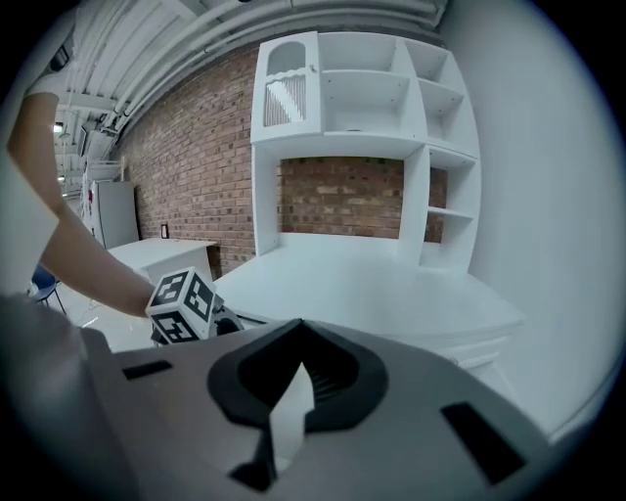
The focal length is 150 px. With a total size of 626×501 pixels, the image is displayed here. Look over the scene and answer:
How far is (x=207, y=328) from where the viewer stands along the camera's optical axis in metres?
0.15

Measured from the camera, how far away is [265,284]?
424mm

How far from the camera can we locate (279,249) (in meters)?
0.78

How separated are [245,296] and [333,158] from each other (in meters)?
0.80

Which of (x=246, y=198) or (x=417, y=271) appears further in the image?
(x=246, y=198)

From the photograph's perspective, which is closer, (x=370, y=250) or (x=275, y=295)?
(x=275, y=295)

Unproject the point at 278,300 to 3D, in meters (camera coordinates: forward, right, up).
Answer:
(0.348, -0.079, -0.128)

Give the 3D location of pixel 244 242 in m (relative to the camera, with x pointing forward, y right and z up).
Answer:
(0.996, -0.472, 0.047)

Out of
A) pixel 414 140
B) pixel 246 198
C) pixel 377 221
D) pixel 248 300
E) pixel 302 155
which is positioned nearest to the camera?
pixel 248 300

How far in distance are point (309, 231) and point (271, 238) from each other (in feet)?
0.78

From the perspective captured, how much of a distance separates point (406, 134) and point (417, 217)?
402 millimetres

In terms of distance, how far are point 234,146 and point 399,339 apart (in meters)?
1.25

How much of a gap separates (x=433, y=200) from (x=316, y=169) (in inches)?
27.87

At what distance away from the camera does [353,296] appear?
1.221 ft

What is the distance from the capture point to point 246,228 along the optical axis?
0.96 metres

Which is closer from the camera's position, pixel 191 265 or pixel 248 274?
pixel 248 274

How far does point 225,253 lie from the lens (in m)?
1.05

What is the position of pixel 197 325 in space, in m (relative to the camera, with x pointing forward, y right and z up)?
(0.136, -0.132, -0.089)

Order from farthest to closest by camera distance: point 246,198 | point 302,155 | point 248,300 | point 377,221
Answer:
point 246,198 > point 377,221 > point 302,155 > point 248,300

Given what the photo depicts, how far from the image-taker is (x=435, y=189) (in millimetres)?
671

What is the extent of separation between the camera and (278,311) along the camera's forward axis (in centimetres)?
30.9

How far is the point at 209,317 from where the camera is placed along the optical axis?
0.539ft

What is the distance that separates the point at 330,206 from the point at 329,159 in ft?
0.90
